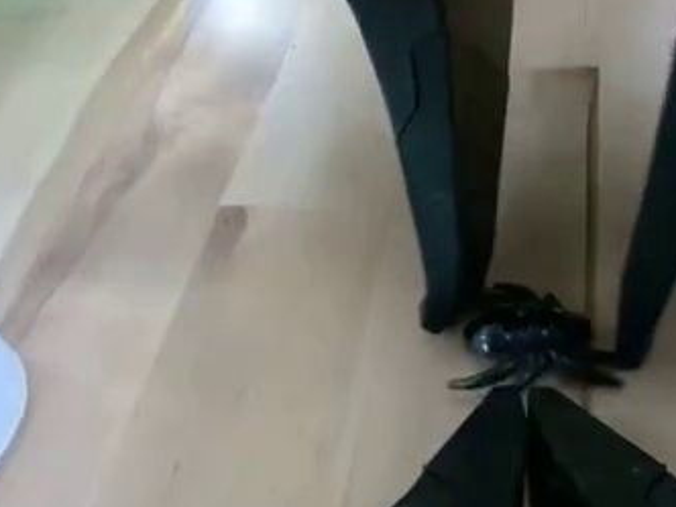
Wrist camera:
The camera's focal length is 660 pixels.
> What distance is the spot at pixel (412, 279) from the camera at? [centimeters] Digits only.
13.3
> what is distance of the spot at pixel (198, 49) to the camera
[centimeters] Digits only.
21.2
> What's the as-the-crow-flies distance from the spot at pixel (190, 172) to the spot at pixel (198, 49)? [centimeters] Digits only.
5.4
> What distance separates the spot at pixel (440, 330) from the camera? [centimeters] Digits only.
12.3
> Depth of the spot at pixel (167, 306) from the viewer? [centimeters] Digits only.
15.0
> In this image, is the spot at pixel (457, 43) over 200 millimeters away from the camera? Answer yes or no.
no
